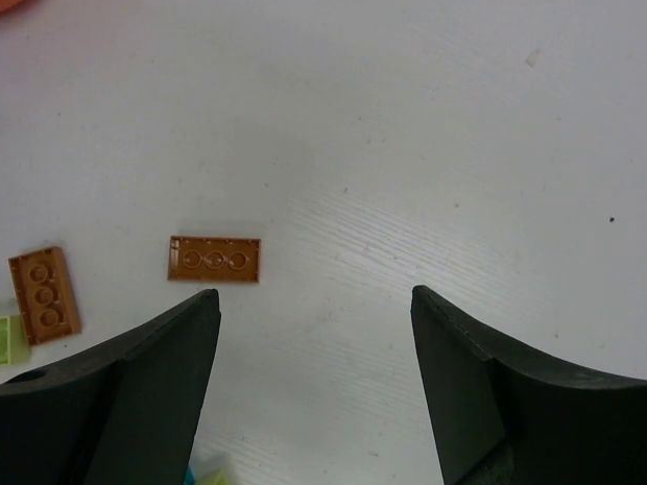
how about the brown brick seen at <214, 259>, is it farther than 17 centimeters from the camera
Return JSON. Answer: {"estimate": true}
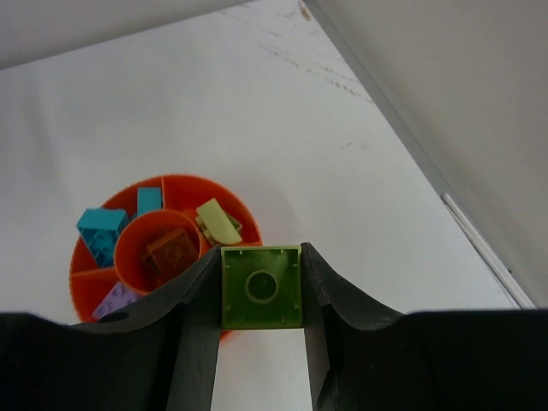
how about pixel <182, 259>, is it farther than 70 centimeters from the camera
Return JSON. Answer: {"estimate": false}
